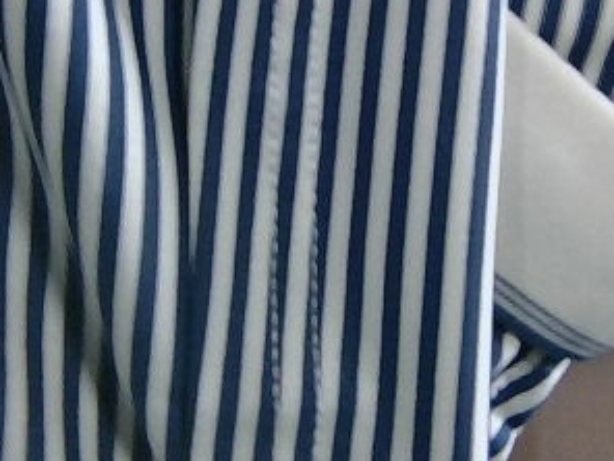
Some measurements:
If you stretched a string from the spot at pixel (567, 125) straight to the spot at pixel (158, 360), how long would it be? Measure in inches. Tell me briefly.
It's about 3.0 inches.
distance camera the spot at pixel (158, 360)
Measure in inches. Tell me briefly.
I'd estimate 6.0 inches.
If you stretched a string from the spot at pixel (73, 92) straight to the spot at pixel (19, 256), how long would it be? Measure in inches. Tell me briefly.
Approximately 1.1 inches.
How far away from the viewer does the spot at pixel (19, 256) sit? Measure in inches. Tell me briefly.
It's roughly 6.0 inches from the lens.
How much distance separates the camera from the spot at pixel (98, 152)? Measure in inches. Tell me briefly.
5.6 inches from the camera.
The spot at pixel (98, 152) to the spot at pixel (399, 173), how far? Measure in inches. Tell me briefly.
Looks like 1.8 inches.
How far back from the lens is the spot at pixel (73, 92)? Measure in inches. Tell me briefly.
Close to 5.5 inches.
